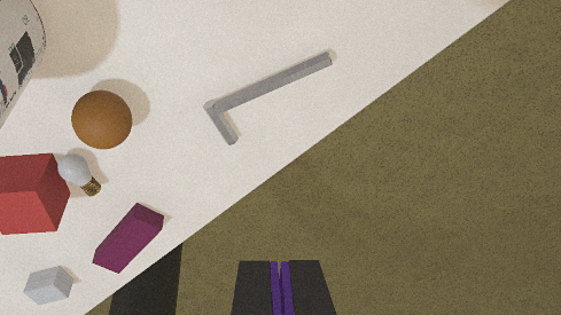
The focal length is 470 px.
Q: What distance separates the block at pixel <24, 194> from the camera, in cm? Answer in JSON.
A: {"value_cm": 30}
Q: What's the camera's distance to the block at pixel <48, 285>, in cm? Answer in JSON.
A: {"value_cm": 40}
Q: The gripper needs to line up with the block at pixel <129, 238>; what side-to-side move does that take, in cm? Answer in JSON. Use signs: + is right.
A: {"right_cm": -10}
Q: how far left or right do the fingers have to go to be in line with the bulb
Report lengths in cm. Answer in JSON. Use signs: + is right.
A: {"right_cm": -12}
Q: Gripper needs to go left or right to reach the ball? Answer in JSON.
A: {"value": "left"}
Q: The block at pixel <24, 194>: left or right of the hand? Answer in JSON.
A: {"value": "left"}
Q: how much to nudge the hand left or right for the spot at <289, 72>
Report lengths in cm. Answer in JSON. Count right as positive.
A: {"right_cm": 2}
Q: is the block at pixel <48, 285> on the gripper's right side
Answer in JSON.
A: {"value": false}
